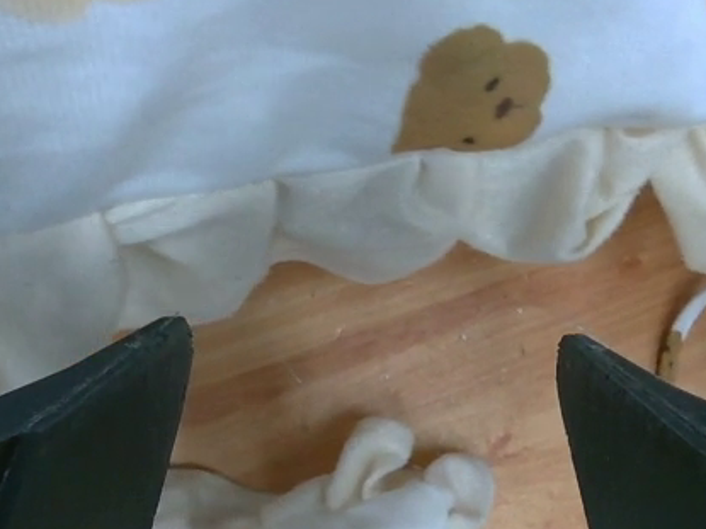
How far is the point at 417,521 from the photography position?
0.771 ft

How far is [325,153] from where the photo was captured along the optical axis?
13.6 cm

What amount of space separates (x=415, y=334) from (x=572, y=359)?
0.155m

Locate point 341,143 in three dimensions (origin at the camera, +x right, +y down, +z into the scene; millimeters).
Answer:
(-2, -24, 135)

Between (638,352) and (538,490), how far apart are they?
8.0 cm

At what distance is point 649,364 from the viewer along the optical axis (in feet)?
1.008

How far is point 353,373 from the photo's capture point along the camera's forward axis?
0.922ft

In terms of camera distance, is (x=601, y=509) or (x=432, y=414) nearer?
(x=601, y=509)

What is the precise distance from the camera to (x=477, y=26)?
11.4 cm

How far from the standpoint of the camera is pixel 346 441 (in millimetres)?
276

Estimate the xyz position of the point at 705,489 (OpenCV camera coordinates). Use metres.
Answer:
(0.043, 0.028, 0.080)

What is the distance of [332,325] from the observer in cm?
28.2

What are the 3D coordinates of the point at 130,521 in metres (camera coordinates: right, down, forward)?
(-0.039, 0.045, 0.117)

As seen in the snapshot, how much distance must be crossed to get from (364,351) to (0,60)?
0.673ft

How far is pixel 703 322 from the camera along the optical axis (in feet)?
1.036

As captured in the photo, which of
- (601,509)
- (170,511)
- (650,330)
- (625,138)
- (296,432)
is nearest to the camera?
(601,509)

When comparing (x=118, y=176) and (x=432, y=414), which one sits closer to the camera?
(x=118, y=176)

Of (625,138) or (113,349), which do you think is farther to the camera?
(625,138)

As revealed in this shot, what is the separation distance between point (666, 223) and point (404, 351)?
0.480 feet

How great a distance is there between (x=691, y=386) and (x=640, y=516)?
9.54 inches

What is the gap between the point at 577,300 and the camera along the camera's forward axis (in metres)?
0.304

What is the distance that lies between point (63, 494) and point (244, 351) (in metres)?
0.182

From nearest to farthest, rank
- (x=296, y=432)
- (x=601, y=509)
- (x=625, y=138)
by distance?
(x=601, y=509), (x=625, y=138), (x=296, y=432)
